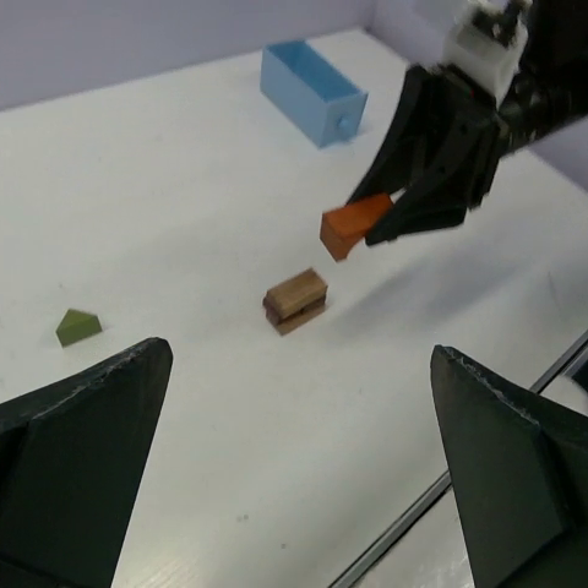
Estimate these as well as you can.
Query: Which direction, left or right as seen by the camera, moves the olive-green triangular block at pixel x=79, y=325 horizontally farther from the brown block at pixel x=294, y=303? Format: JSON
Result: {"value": "left"}
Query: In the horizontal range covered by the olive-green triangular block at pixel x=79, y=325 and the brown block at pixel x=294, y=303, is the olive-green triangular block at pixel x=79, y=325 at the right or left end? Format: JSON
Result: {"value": "left"}
